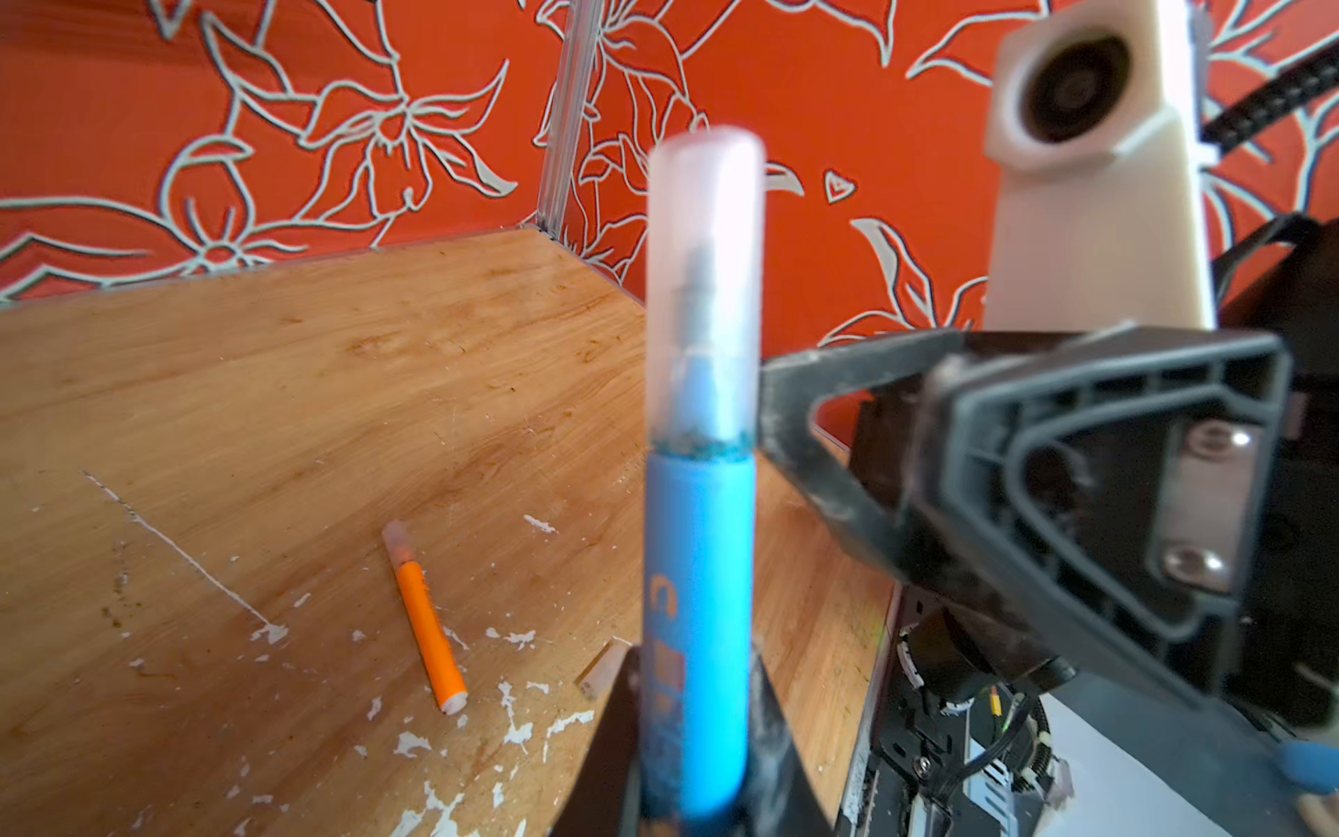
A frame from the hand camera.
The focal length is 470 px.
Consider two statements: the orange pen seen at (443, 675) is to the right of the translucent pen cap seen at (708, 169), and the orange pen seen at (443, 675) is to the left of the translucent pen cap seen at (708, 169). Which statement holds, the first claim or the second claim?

the second claim

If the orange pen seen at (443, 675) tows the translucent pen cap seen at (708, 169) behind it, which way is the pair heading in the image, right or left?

left

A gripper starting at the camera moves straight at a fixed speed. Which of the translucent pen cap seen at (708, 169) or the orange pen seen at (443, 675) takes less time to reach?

the translucent pen cap

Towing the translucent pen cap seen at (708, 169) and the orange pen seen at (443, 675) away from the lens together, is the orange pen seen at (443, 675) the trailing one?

no

